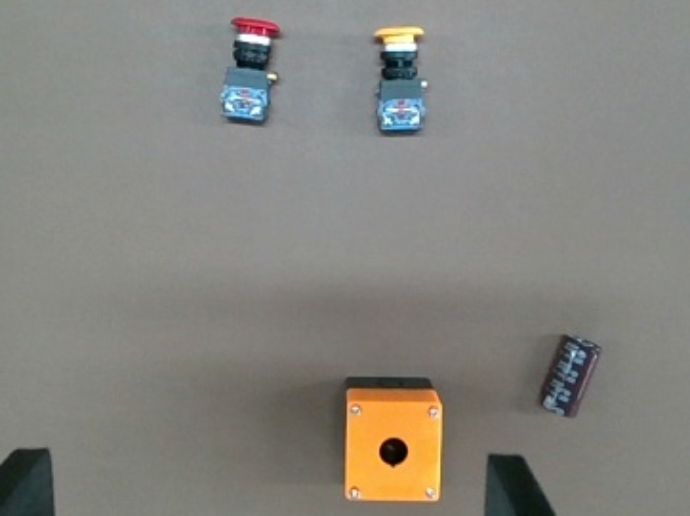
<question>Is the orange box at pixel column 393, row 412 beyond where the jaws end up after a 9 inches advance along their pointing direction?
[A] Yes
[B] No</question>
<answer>A</answer>
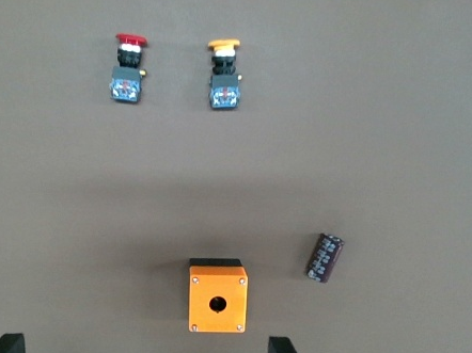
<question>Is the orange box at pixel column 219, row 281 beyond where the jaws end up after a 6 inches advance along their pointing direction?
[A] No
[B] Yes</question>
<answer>B</answer>
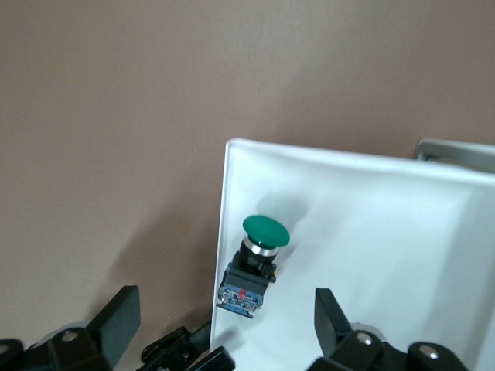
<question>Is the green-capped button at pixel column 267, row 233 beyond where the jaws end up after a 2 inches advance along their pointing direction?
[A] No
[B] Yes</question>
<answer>B</answer>
